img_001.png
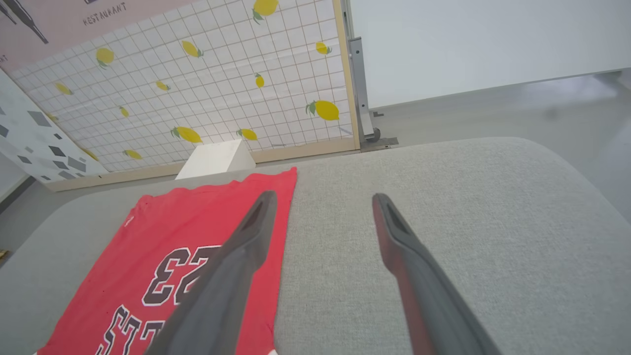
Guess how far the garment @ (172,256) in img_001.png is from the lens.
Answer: Approximately 355 mm.
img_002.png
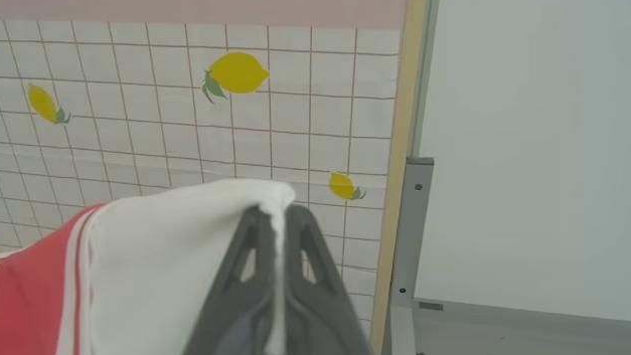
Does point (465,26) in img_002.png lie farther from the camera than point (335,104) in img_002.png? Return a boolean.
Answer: True
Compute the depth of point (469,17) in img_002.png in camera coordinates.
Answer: Approximately 704 mm.
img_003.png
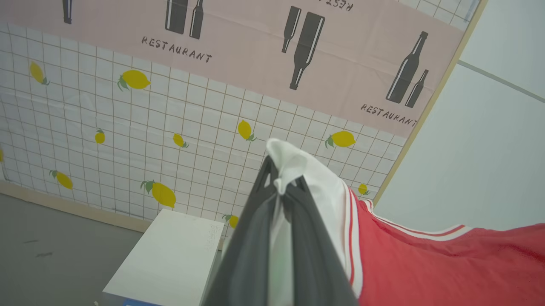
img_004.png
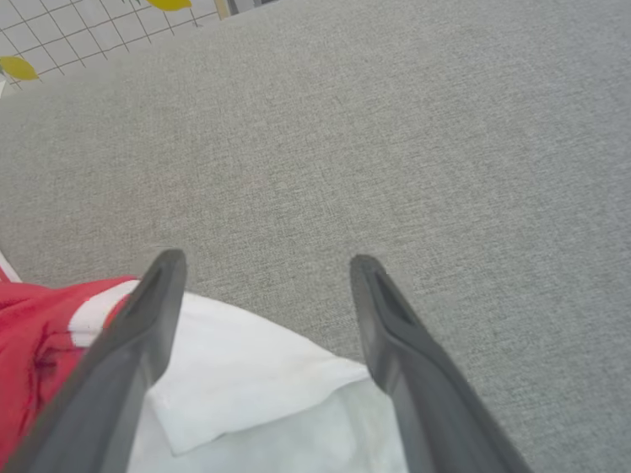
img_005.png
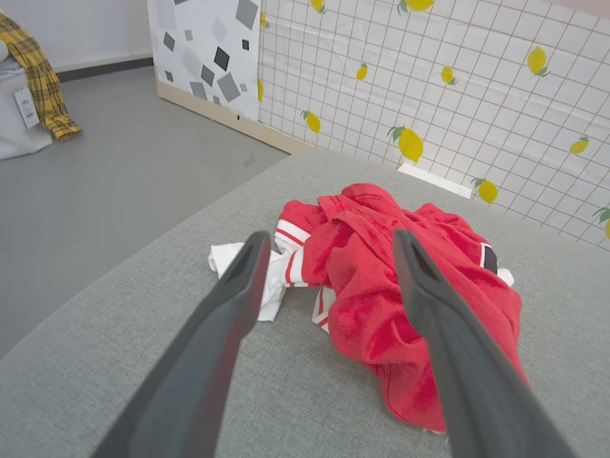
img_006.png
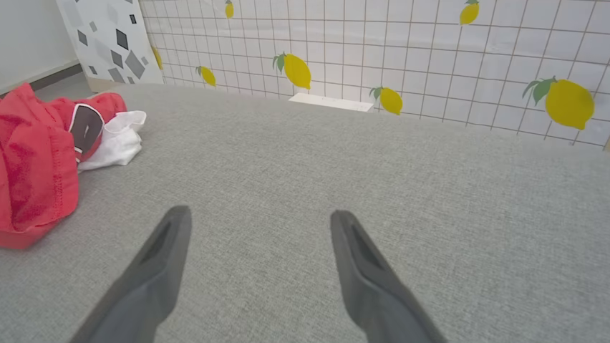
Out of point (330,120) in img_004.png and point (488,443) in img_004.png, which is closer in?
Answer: Point (488,443) in img_004.png.
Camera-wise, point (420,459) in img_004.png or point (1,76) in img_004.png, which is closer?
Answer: Point (420,459) in img_004.png.
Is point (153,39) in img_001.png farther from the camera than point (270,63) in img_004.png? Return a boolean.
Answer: True
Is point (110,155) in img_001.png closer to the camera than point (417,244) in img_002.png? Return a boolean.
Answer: False
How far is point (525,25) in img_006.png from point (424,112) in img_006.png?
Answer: Approximately 241 mm.
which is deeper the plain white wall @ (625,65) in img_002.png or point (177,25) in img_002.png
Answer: The plain white wall @ (625,65) in img_002.png.
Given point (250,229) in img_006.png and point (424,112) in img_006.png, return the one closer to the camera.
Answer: Point (250,229) in img_006.png.
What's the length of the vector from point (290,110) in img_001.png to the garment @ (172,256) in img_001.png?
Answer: Approximately 671 mm.
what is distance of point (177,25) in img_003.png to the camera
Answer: Approximately 490 mm.
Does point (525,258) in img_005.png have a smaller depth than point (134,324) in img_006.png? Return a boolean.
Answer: False
